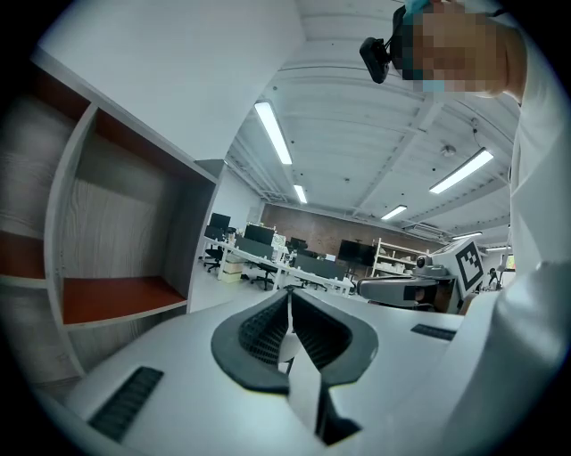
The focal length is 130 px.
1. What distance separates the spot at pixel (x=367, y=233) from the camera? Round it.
About 456 cm.
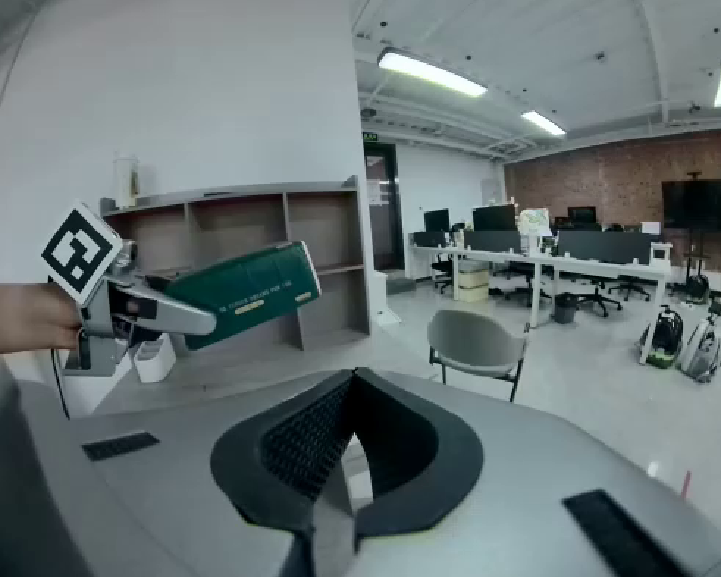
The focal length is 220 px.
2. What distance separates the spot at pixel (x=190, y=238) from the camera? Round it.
About 59 cm.
